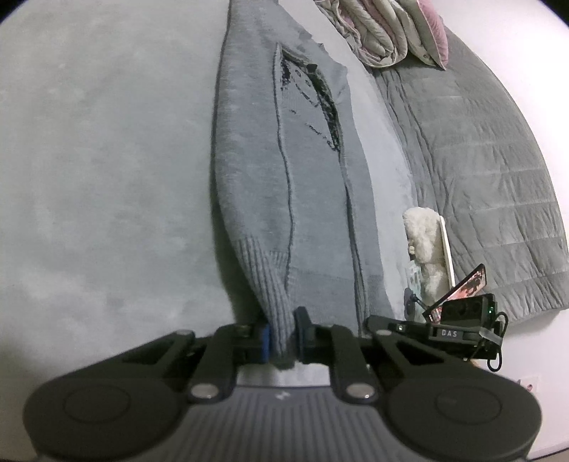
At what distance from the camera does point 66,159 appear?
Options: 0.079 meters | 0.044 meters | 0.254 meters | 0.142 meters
0.079 meters
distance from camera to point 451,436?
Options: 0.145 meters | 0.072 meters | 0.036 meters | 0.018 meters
0.036 meters
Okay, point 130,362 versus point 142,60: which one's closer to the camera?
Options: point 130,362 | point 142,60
point 130,362
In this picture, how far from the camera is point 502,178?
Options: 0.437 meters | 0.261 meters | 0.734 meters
0.734 meters
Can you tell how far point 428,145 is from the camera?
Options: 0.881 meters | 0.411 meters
0.881 meters
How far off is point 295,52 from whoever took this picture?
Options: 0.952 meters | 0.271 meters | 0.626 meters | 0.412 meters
0.271 meters
